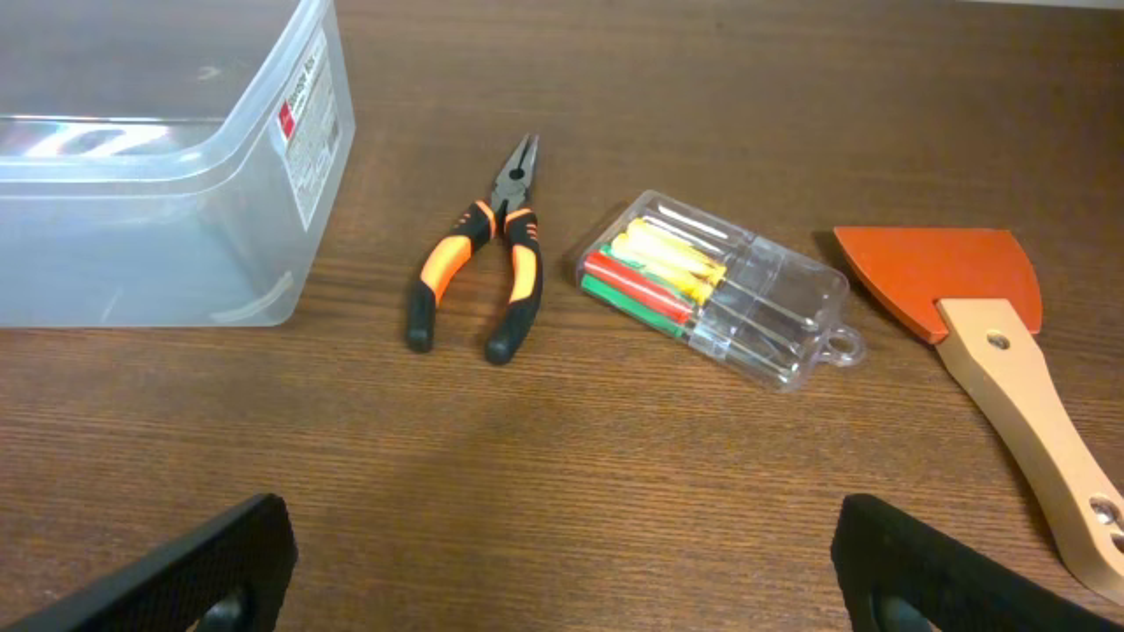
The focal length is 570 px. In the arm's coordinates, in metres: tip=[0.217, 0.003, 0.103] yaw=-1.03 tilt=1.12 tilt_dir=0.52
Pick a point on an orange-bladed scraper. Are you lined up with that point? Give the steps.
Orange-bladed scraper: pixel (951, 274)
Spot straight below the gripper: below the image
Gap right in the image: about 0.202 m
Gap up in the image: about 0.166 m
Image right, in the arm's axes = (cos(yaw), sin(yaw)) = (cos(-1.03), sin(-1.03)) = (0.515, -0.857)
Image up, in the arm's axes = (-sin(yaw), cos(yaw)) = (0.857, 0.515)
Move = gap right * image right + gap up * image up = 0.202 * (0.515, -0.857) + 0.166 * (0.857, 0.515) = (0.246, -0.088) m
Target = tip + move = (0.217, 0.003) + (0.246, -0.088) = (0.463, -0.085) m
Length of the move = sqrt(0.246^2 + (-0.088)^2) = 0.261 m
Lined up (within 0.02 m)? 0.261 >= 0.02, so no
